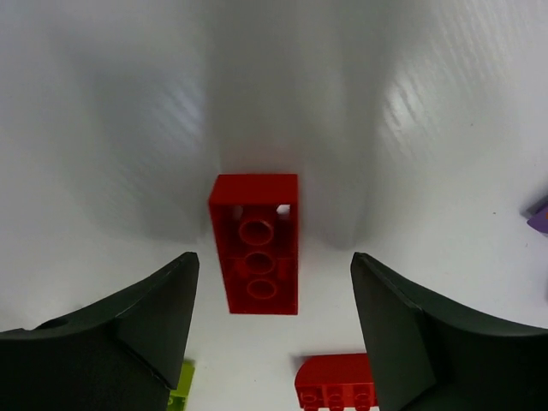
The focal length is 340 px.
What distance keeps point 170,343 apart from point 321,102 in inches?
3.72

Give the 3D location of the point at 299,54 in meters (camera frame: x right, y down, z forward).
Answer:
(0.006, -0.050, 0.107)

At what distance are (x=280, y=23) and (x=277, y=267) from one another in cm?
8.8

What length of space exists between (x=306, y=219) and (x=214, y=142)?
0.05 metres

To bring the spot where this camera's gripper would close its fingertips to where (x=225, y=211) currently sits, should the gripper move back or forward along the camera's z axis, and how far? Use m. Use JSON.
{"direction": "back", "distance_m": 0.025}

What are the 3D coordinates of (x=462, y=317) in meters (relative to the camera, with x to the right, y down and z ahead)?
(0.041, 0.024, 0.075)

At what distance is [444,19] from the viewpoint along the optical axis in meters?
0.10

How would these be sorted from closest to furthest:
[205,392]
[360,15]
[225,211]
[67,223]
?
[360,15] → [225,211] → [67,223] → [205,392]

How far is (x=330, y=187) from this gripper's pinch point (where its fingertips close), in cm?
4.0

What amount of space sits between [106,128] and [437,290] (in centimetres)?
16.9

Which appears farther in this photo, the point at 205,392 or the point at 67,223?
the point at 205,392

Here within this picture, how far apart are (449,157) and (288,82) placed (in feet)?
0.22

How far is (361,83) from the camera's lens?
11.2 cm

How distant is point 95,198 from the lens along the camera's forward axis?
5.70 inches

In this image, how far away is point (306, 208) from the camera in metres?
0.14

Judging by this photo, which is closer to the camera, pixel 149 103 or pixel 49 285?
pixel 149 103

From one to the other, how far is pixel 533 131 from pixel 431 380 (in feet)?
0.32

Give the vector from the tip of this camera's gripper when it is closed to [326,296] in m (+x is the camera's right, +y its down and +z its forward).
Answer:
(0.027, 0.024, 0.029)

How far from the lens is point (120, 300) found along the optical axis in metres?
0.09

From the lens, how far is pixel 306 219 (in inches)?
5.79

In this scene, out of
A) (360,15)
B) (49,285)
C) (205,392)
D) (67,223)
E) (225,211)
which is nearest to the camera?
(360,15)

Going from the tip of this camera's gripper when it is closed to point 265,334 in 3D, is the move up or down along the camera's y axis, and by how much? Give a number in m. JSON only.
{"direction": "down", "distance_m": 0.053}

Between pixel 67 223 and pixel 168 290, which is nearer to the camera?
pixel 168 290

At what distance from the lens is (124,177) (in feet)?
0.45

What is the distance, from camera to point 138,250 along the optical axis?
0.16 meters

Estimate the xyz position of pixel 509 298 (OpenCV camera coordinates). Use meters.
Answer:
(0.119, 0.046, 0.173)

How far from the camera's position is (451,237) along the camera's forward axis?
5.90 inches
